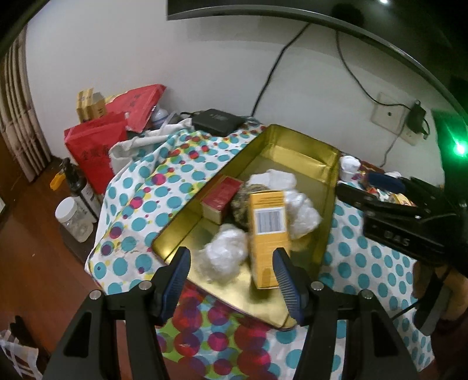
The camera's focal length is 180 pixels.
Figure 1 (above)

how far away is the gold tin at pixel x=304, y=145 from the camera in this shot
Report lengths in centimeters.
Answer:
34.1
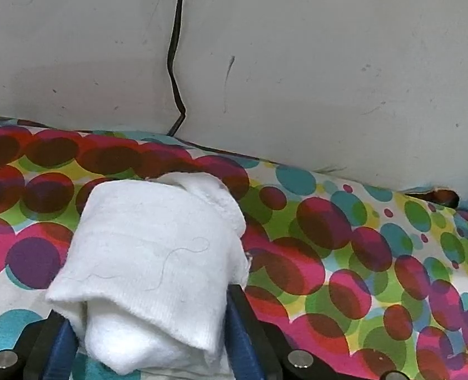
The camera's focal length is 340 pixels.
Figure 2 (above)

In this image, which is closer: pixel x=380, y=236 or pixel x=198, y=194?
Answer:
pixel x=198, y=194
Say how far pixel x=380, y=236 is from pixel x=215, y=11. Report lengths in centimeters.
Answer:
14.0
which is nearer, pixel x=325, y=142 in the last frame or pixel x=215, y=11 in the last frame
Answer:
pixel x=215, y=11 in the last frame
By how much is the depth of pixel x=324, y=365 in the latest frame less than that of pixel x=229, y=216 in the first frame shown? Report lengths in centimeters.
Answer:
15.9
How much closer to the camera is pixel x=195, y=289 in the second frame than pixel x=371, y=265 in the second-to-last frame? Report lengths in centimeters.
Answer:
10.5
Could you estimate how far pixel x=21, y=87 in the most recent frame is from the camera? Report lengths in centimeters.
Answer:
15.9
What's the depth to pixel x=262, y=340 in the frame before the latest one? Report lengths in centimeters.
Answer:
14.3
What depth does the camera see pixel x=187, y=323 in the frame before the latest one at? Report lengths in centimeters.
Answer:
15.3
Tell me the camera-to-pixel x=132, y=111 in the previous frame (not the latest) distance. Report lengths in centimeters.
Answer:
40.0
